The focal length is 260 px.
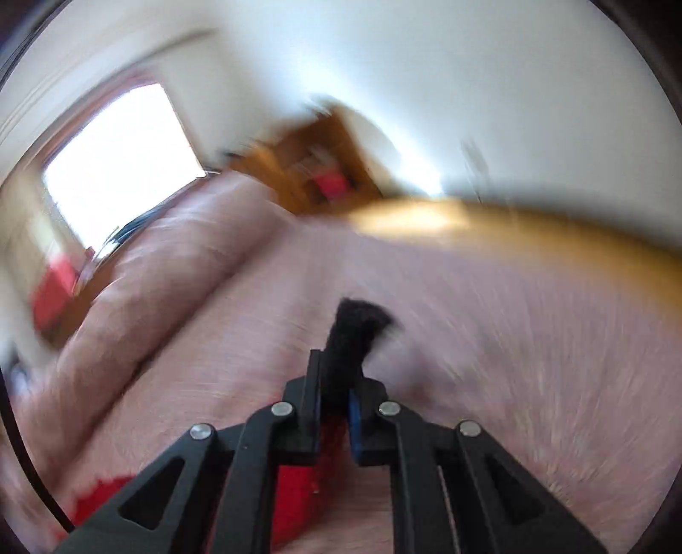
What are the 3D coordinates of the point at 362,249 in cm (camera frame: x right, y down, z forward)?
(4.6, -5.9, 36.5)

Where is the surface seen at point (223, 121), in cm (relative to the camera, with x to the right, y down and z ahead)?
(-103.1, -164.5, 197.7)

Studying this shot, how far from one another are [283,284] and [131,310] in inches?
12.66

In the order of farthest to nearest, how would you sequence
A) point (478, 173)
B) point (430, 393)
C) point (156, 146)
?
point (156, 146) > point (478, 173) > point (430, 393)

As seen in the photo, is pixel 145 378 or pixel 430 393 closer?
pixel 430 393

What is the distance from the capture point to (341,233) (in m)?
0.444

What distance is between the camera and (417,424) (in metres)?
0.065

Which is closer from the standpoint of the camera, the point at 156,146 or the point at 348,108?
the point at 348,108

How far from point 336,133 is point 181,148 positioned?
1.559 meters

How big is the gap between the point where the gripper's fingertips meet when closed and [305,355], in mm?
131

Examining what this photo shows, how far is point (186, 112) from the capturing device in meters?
1.769

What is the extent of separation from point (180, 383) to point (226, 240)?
11.88 inches

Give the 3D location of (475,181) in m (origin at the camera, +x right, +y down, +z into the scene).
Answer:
(0.742, -0.560, 1.092)

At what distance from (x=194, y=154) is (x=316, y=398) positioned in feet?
8.654

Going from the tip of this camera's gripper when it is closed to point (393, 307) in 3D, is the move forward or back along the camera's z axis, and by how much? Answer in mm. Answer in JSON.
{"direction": "forward", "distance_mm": 119}

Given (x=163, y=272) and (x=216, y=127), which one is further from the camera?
(x=216, y=127)

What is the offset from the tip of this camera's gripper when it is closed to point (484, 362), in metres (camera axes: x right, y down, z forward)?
(0.111, 0.015, 0.031)

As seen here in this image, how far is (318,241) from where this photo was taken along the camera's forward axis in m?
0.466

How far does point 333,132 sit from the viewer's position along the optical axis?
160.1 centimetres

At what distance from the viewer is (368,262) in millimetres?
332

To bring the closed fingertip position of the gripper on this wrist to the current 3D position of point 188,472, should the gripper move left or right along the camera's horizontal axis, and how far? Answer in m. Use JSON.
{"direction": "left", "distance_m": 0.036}

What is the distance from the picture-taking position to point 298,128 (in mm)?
1553

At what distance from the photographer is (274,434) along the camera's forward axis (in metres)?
0.064

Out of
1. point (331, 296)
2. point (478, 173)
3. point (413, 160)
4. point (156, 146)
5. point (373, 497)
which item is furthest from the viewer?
point (156, 146)

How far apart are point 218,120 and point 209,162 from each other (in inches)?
17.34

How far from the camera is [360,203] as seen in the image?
1.782 meters

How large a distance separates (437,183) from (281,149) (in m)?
1.129
